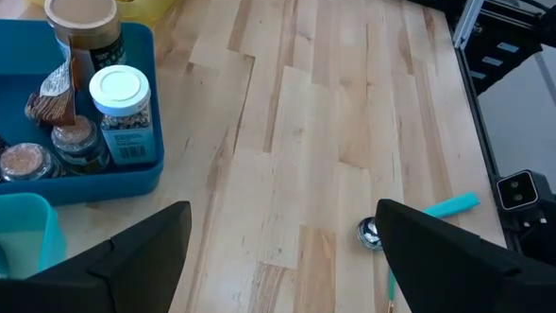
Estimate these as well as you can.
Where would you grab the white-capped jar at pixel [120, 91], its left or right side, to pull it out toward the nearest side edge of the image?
left
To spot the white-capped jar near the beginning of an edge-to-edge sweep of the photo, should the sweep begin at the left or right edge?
left
